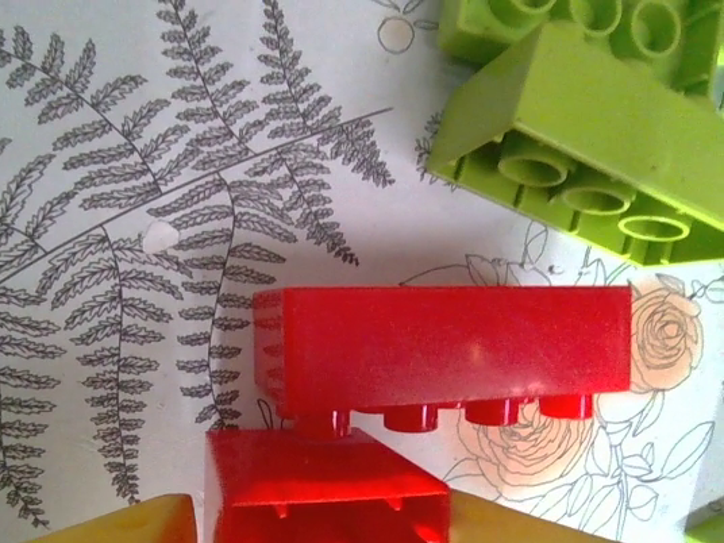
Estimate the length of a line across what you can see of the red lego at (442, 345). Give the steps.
Physical size ≈ 1.9 cm
Edges: (442, 288), (443, 407)
Size in the image = sqrt((443 - 442)^2 + (407 - 288)^2) = 119 px
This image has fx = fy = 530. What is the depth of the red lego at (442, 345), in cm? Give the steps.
Depth = focal length * physical size / size in the image = 530 * 1.9 / 119 = 8.5 cm
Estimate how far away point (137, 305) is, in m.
0.103
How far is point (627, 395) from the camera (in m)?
0.131
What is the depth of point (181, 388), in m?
0.106
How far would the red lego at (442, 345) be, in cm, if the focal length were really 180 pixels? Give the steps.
Depth = focal length * physical size / size in the image = 180 * 1.9 / 119 = 2.9 cm
